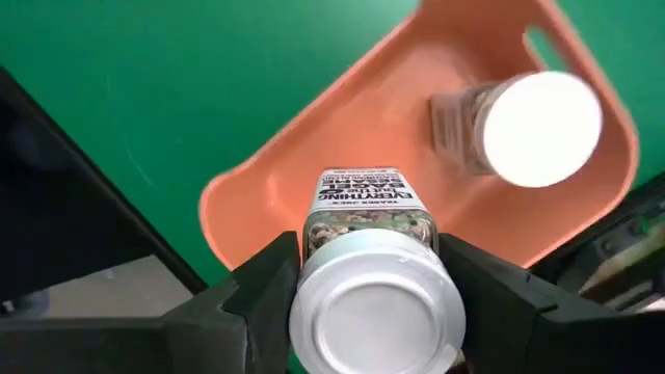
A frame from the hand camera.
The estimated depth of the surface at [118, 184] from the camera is 27.6 centimetres.
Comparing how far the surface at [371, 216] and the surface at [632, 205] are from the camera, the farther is the surface at [632, 205].
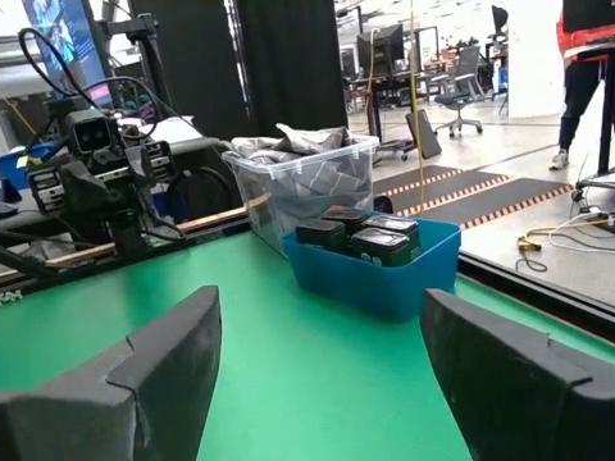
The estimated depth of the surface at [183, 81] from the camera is 202.5 centimetres.
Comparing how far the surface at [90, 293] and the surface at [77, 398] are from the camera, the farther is the surface at [90, 293].
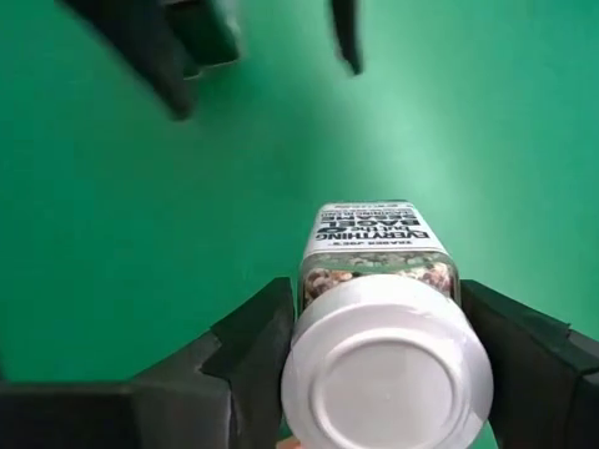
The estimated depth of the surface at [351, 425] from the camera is 8.1 centimetres.
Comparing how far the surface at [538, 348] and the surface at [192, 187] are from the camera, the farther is the surface at [192, 187].
